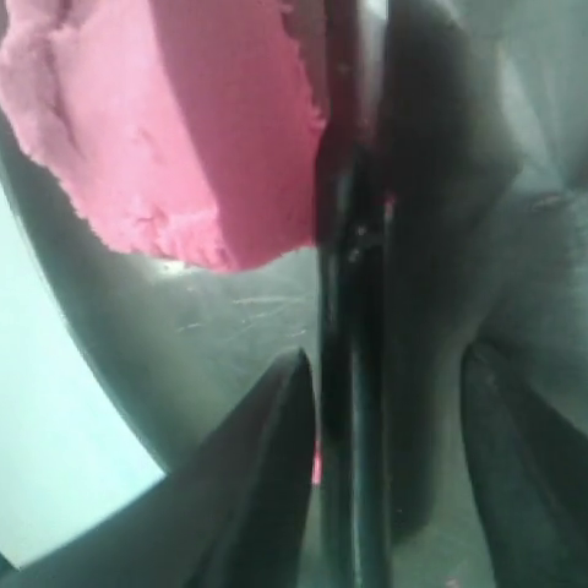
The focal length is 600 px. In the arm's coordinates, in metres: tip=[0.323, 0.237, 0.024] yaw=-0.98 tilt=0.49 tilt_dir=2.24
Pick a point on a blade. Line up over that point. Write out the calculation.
Blade: at (349, 369)
Spot straight below the gripper: (378, 435)
Gap right in the picture ≈ -0.005 m
Gap up in the picture ≈ 0.016 m
Picture right, in the arm's axes = (cos(yaw), sin(yaw)) = (cos(-0.98), sin(-0.98)) = (0.557, -0.830)
Picture up, in the arm's axes = (-sin(yaw), cos(yaw)) = (0.830, 0.557)
Move = gap right × picture right + gap up × picture up = -0.005 × (0.557, -0.830) + 0.016 × (0.830, 0.557) = (0.010, 0.013) m
New position = tip + move = (0.323, 0.237) + (0.010, 0.013) = (0.333, 0.250) m
Distance to move = √(0.010² + 0.013²) = 0.016 m
Lined up before the move (within 0.02 m)? 0.016 < 0.02, so yes
